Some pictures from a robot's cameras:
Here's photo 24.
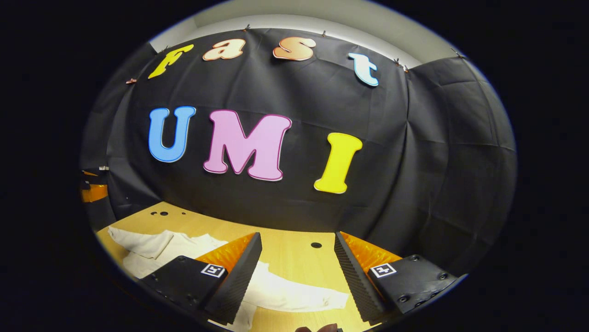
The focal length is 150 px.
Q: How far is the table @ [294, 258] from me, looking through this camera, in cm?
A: 50.7
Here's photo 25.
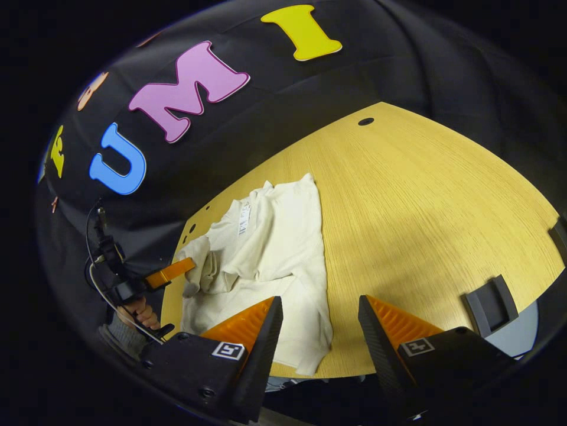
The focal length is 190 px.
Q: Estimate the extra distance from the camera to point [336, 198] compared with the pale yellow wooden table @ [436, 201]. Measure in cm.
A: 15.0
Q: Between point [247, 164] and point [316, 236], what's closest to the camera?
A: point [316, 236]
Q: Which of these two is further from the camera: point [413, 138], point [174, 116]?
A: point [174, 116]
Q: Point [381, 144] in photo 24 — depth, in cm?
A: 68.7
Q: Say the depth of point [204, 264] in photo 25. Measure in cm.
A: 41.5
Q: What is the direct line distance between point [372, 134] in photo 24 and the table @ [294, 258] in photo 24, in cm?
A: 75.9
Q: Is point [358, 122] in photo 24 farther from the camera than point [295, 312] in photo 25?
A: yes
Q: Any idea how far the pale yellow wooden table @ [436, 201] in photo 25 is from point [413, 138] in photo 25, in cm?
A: 22.1
